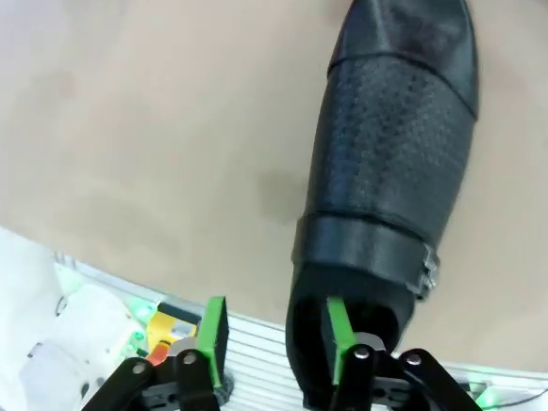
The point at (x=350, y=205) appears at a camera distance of 0.146 metres.
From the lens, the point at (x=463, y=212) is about 0.209 metres away.
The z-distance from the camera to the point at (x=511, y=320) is 0.238 metres.
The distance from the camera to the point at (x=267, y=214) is 0.247 metres.
